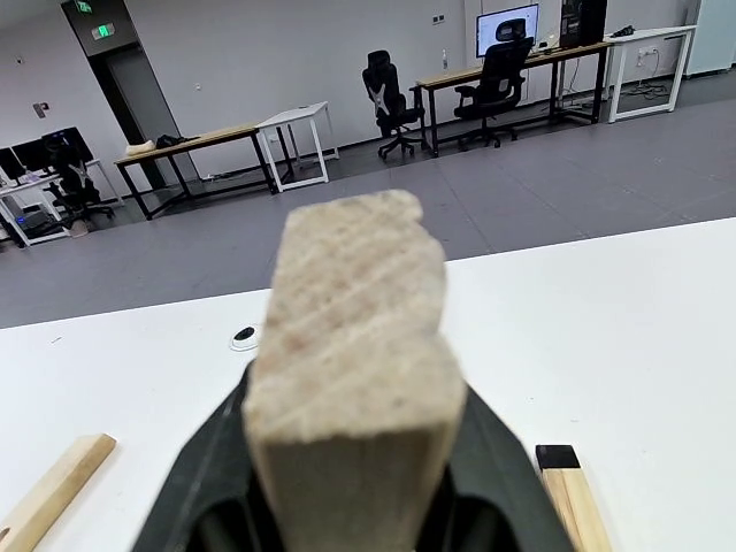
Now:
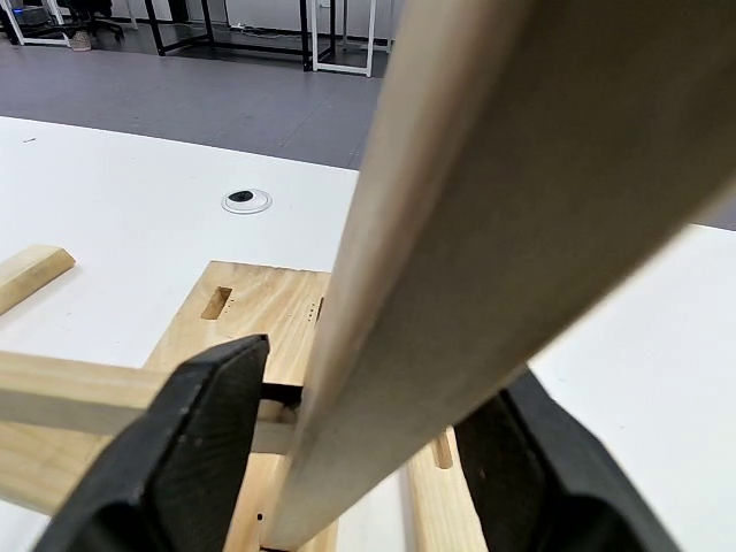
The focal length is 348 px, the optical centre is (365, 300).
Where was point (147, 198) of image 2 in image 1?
[165, 362]
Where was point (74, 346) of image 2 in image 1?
[129, 523]
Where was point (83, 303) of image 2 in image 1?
[129, 478]
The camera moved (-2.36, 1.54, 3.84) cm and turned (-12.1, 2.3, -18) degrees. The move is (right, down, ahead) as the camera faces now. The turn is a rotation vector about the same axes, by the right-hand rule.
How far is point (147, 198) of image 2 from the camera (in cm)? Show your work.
Same point in image 1: (165, 362)
Lens distortion: small
With the camera's turn undone = (165, 362) rotated by (12.1, -2.3, 18) degrees = (147, 221)
Parallax in y = 221 - 198 = 23 px
Pixels from centre = 221 - 300 = -79 px
Depth = (focal length * move down - pixels from centre * move ahead) / parallax = (348 * 1.54 - (-79) * 3.84) / 23 = (535.92 - (-303.36)) / 23 = 839.28 / 23 = 36.5 cm
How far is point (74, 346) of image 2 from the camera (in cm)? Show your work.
Same point in image 1: (129, 523)
Lens distortion: small
With the camera's turn undone = (129, 523) rotated by (12.1, -2.3, 18) degrees = (85, 359)
Parallax in y = 359 - 346 = 13 px
Pixels from centre = 359 - 300 = 59 px
Depth = (focal length * move down - pixels from centre * move ahead) / parallax = (348 * 1.54 - 59 * 3.84) / 13 = (535.92 - 226.56) / 13 = 309.36 / 13 = 23.8 cm
